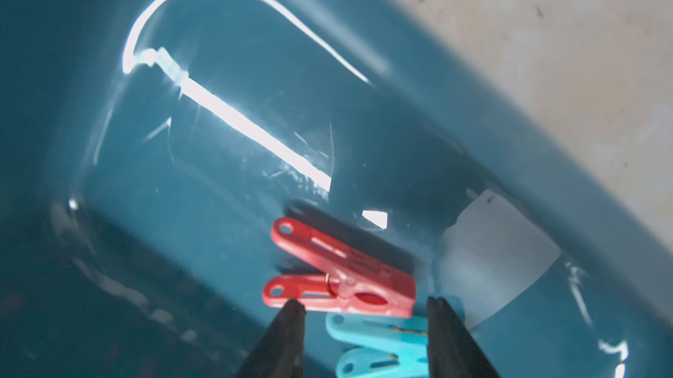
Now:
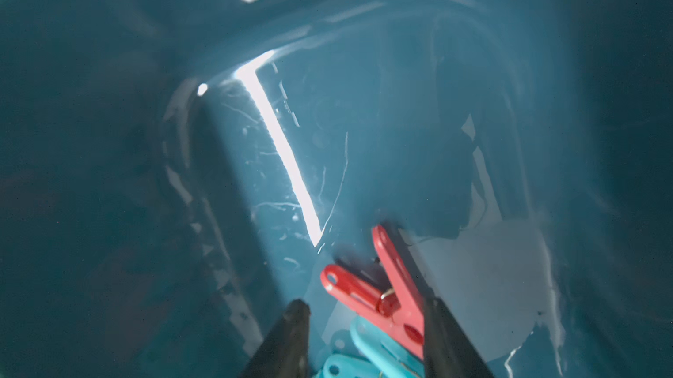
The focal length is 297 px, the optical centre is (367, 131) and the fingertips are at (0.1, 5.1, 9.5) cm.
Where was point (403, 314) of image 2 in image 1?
[354, 283]
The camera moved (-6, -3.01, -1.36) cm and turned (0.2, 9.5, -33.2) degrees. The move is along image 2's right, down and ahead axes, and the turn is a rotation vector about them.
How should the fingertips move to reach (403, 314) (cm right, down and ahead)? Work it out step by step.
Same point in image 1: (354, 283)
Lens distortion: small
Corrected for the turn = (354, 283) rotated by (-0.2, -9.5, 33.2) degrees = (220, 243)
Parallax in x = 220 - 403 = -183 px
Pixels from centre = 220 - 367 = -147 px
Depth = (focal length × move right - pixels from centre × move ahead) / parallax = (297 × (-6) - (-147) × (-1.36)) / (-183) = (-1782 - 199.92) / (-183) = -1981.92 / (-183) = 10.8 cm
Right of the camera ≈ 1.3 cm
Down from the camera ≈ 6.2 cm
Offset = (right, down, depth) - fingertips = (1.3, 6.2, 10.8) - (0.1, 5.1, 9.5) = (1.2, 1.1, 1.3) cm
Between the fingers? maybe
